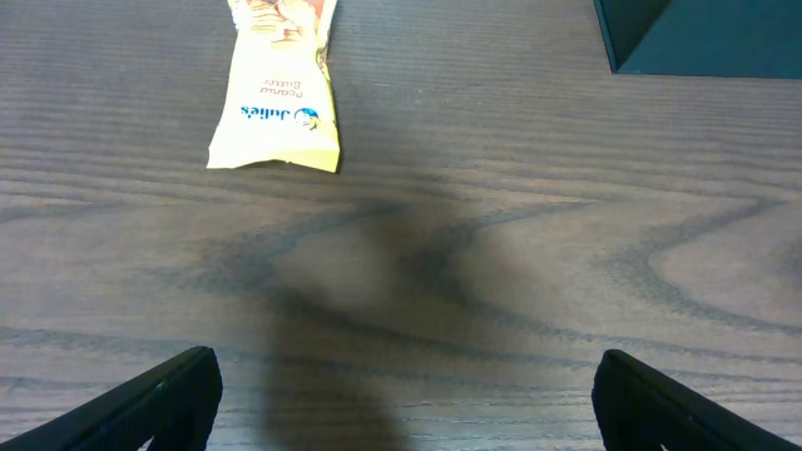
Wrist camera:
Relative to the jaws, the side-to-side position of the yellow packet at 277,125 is 6.4 centimeters to the left.
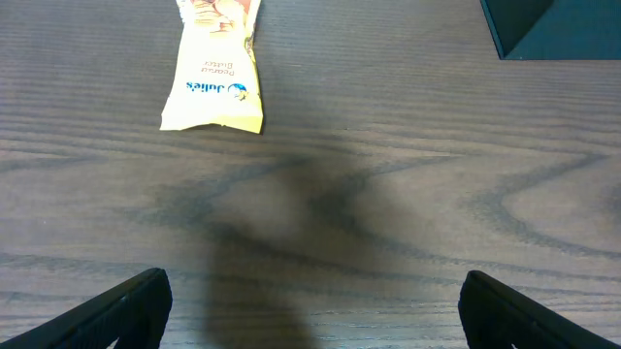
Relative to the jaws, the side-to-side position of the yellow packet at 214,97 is 6.4 centimeters to the left.
